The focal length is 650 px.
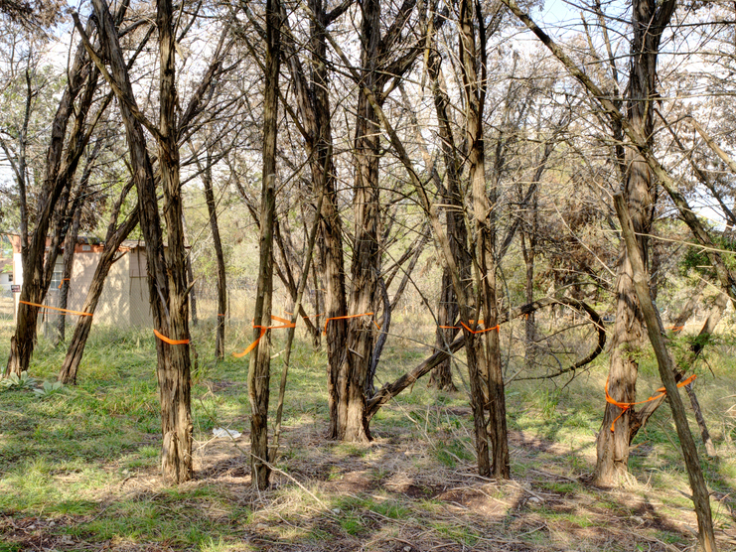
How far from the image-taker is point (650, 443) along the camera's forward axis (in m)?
7.00

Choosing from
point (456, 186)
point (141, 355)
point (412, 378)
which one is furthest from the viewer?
point (141, 355)

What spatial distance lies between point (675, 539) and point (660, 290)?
15.5 feet

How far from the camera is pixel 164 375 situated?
407cm

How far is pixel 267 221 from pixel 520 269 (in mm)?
9495

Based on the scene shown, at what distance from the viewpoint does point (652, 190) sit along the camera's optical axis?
466cm

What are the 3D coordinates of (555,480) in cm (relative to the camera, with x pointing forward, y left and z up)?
(510, -135, -152)

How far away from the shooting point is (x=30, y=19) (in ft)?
23.0

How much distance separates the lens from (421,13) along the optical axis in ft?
16.8

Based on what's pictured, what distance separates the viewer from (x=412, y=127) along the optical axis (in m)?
4.28

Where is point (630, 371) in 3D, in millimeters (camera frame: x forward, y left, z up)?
(4939, -1813, -680)

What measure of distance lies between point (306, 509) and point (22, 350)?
5.65m

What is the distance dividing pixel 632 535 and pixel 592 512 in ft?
1.45

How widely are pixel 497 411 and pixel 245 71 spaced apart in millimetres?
5526

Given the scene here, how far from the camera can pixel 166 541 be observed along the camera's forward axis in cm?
322

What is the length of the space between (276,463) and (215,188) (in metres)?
10.5

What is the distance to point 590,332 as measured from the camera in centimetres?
695

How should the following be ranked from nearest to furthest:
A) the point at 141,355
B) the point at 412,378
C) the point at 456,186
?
the point at 456,186 → the point at 412,378 → the point at 141,355

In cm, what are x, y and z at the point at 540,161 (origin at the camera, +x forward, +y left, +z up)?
(834, -205, 141)

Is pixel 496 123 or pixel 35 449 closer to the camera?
pixel 35 449

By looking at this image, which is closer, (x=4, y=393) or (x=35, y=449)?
(x=35, y=449)

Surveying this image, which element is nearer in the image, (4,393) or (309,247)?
(309,247)

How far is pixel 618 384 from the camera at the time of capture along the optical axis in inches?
195
